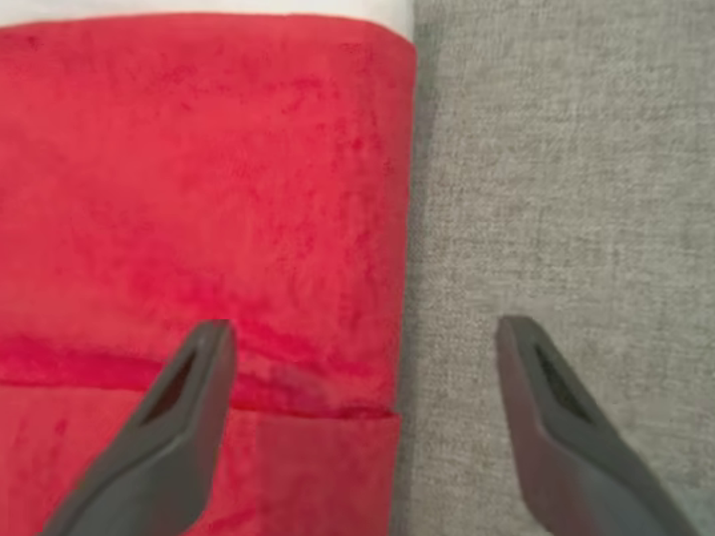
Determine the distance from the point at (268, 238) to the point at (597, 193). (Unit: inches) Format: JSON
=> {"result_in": 2.7}
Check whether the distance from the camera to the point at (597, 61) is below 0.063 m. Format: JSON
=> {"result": false}
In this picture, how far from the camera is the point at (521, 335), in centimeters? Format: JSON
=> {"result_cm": 9.9}
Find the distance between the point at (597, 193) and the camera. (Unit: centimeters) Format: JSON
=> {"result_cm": 13.5}
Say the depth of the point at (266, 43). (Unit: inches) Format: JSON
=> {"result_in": 5.7}
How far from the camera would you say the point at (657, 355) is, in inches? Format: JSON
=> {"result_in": 4.8}
